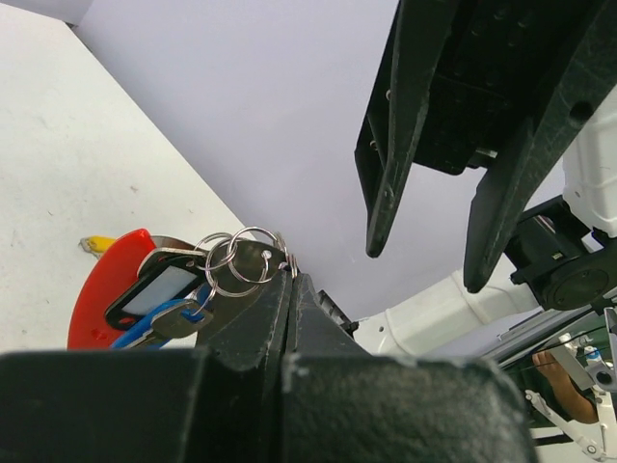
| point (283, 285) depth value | 124mm |
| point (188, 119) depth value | 755mm |
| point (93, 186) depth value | 505mm |
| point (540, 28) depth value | 153mm |
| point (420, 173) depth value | 678mm |
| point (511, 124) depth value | 183mm |
